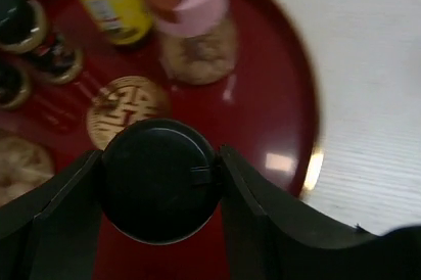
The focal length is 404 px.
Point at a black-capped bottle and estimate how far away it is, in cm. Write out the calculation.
Position in the image: (154, 187)
Opposite edges: (148, 119), (170, 243)
Span in the image = √((170 - 148)² + (243 - 119)²) = 126 px
Real span ≈ 4.1 cm
Depth = focal length · real span / span in the image = 404 · 4.1 / 126 = 13.1 cm
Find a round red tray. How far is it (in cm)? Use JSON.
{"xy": [280, 86], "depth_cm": 31.8}
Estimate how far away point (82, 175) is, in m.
0.115
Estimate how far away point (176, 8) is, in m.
0.234
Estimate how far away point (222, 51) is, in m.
0.301
